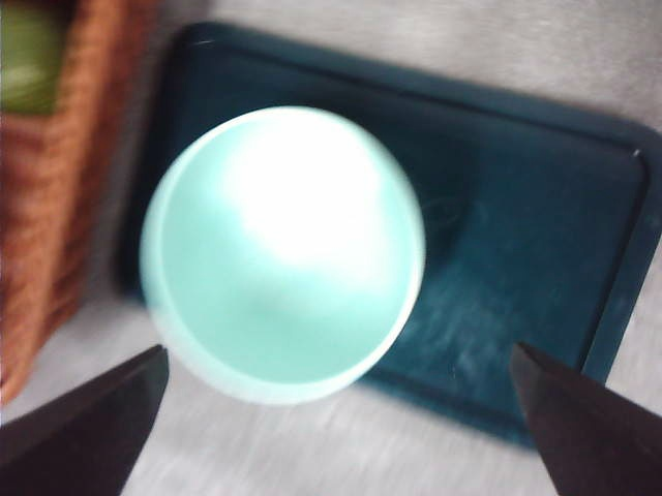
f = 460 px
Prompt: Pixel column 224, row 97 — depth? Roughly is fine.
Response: The range from the camera to pixel column 224, row 97 is 26cm.

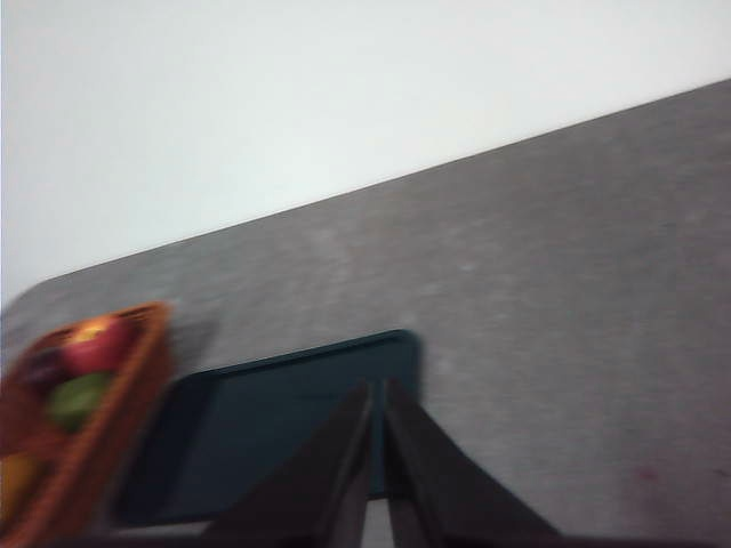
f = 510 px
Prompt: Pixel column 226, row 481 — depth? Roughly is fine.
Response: The range from the camera to pixel column 226, row 481 is 41cm.

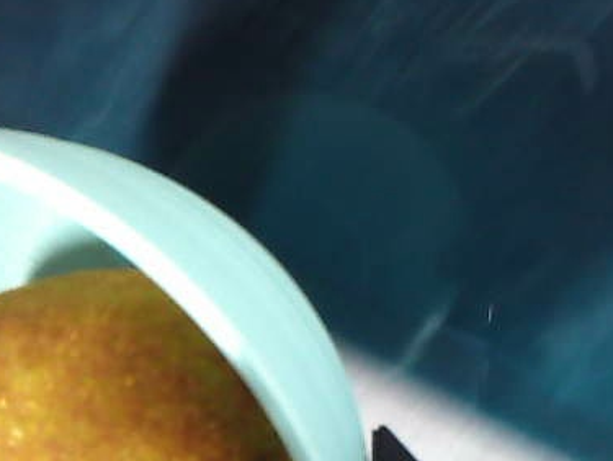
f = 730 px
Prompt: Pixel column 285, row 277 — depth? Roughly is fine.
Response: The range from the camera to pixel column 285, row 277 is 12cm.

